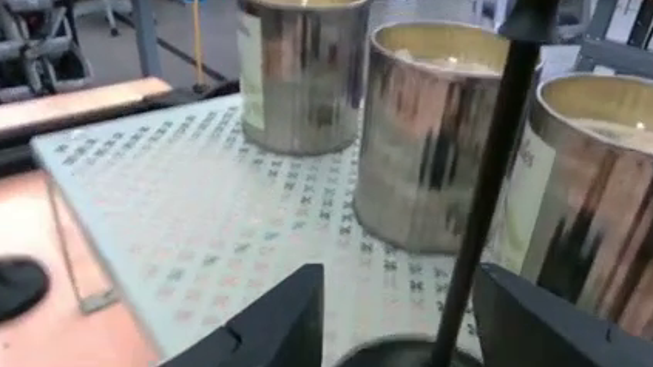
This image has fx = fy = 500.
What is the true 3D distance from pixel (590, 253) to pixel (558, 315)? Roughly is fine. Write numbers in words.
ten centimetres

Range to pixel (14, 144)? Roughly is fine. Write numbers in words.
fifty-three centimetres

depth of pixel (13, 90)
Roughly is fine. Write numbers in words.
one hundred ninety-two centimetres

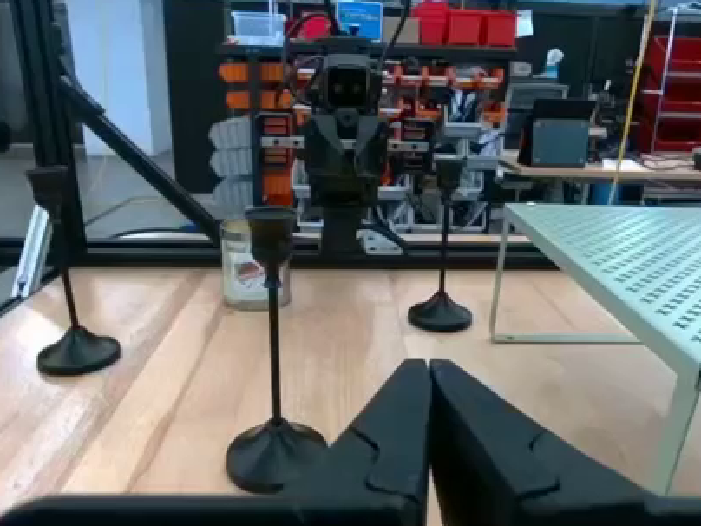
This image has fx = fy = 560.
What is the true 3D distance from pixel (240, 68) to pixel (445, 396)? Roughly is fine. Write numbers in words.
two hundred seventy-six centimetres

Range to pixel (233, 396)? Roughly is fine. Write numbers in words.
forty-five centimetres

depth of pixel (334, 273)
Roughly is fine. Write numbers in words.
seventy-four centimetres

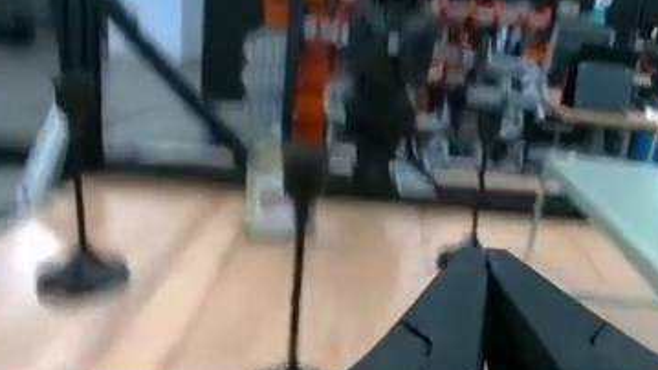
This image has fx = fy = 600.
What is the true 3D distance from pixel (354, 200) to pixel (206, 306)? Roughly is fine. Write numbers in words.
thirty-one centimetres

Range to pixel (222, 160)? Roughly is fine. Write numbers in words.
eighty-two centimetres

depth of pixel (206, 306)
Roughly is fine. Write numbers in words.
fifty centimetres

